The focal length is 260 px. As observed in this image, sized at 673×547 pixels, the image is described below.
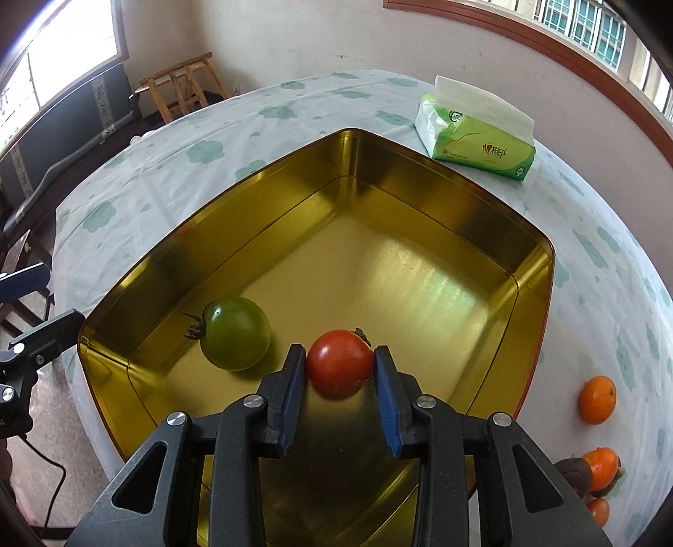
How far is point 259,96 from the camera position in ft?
1.125

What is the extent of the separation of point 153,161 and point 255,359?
302mm

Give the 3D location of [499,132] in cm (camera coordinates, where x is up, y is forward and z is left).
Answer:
(16.4, 20.1, -17.4)

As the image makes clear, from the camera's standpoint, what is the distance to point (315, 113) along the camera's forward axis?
0.296 metres

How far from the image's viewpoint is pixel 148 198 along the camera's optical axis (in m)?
0.202

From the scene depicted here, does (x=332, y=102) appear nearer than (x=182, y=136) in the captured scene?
No

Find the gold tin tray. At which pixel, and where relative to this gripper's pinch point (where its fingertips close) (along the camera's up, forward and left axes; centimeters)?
(421,177), offset (11.4, 4.0, -5.9)

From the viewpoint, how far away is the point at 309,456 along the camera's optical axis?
10.8cm

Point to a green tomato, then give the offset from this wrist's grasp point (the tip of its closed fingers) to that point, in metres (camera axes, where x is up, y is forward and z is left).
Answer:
(234, 333), offset (0.015, -0.021, 0.047)

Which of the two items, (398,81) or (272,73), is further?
(272,73)

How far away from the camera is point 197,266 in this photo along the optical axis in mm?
143

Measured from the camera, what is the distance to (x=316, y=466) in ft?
0.347

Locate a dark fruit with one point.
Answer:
(572, 476)

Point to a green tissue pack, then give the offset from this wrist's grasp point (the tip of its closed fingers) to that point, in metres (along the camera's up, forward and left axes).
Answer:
[478, 135], offset (0.193, 0.079, -0.146)

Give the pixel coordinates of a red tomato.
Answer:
(340, 363)

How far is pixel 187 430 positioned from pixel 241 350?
5.1cm

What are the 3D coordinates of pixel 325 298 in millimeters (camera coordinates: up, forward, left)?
(-8, 154, 7)

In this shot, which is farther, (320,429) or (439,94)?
(439,94)

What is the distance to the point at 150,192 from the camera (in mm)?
206

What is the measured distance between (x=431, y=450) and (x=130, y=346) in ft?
0.544

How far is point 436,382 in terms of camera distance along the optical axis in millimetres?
130

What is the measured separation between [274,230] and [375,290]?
0.083 meters
